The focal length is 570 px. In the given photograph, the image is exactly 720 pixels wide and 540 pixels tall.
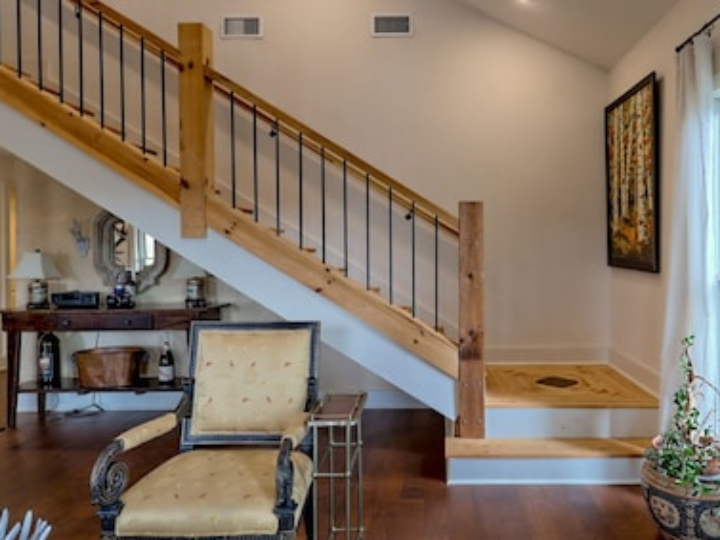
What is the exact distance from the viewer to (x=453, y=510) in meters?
3.04

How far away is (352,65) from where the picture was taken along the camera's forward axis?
4897 mm

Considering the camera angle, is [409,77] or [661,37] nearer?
[661,37]

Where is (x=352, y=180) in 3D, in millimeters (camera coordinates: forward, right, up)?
(4912, -41, 776)

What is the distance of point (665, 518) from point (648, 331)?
1673 mm

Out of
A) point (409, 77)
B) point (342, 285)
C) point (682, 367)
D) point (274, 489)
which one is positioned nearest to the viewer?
point (274, 489)

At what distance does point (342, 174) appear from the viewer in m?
4.88

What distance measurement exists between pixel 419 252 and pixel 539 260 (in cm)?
106

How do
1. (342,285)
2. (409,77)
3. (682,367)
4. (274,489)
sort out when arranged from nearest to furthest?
1. (274,489)
2. (682,367)
3. (342,285)
4. (409,77)

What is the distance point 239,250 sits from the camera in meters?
3.46

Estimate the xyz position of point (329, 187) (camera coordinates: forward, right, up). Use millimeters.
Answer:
(4934, -236, 710)

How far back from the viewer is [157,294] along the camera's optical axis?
17.0 ft

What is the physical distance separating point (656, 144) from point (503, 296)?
5.98 feet

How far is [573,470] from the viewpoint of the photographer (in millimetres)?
3246

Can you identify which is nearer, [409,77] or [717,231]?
[717,231]

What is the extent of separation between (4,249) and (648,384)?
22.7 feet

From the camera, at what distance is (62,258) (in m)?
5.27

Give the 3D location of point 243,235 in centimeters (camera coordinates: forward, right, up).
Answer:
(346, -66, 21)

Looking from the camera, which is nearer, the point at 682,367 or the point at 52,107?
the point at 682,367

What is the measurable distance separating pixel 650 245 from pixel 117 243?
14.2 ft

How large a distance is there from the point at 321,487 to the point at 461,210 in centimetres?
182

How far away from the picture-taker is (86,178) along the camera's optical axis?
3.54m

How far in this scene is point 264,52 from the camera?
497cm
